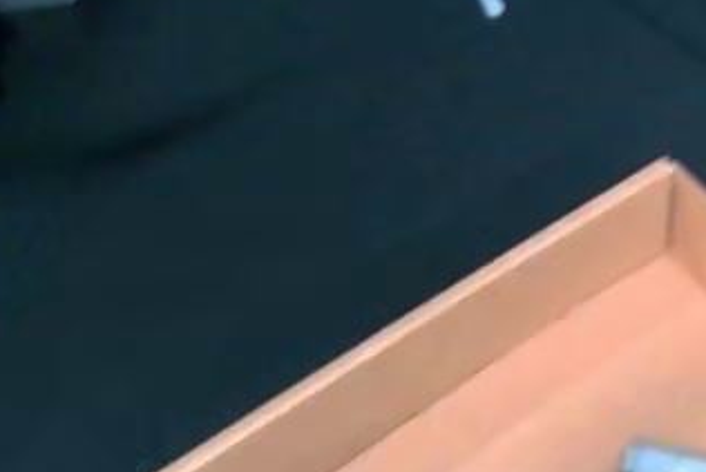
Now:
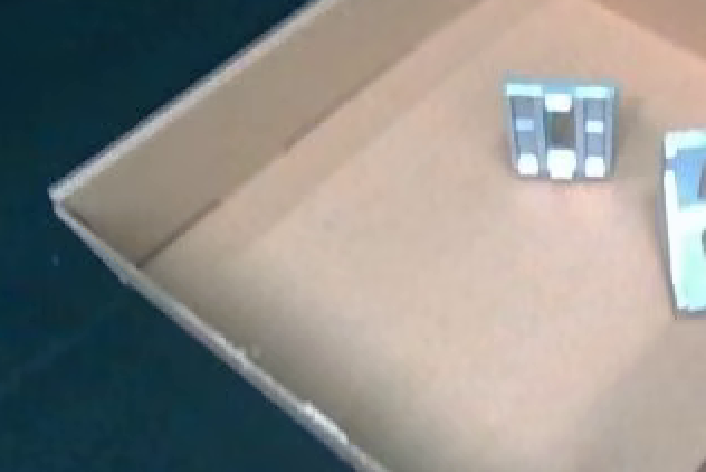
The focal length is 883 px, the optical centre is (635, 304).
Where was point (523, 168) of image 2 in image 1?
out of view
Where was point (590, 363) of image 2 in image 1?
out of view
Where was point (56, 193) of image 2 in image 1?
out of view
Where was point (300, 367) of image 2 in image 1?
out of view
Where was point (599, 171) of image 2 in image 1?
out of view
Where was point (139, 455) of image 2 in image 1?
out of view
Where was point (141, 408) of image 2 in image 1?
out of view
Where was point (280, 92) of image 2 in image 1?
[325, 428]
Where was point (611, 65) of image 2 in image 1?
out of view
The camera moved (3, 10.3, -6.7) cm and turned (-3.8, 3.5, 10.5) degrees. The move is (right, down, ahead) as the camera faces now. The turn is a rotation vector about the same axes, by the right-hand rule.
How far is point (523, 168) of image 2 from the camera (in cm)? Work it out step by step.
Match in image 1: out of view, so can't triangulate
Depth ≈ 30.0 cm
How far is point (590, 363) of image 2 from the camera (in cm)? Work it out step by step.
Match in image 1: out of view, so can't triangulate
Depth ≈ 26.9 cm
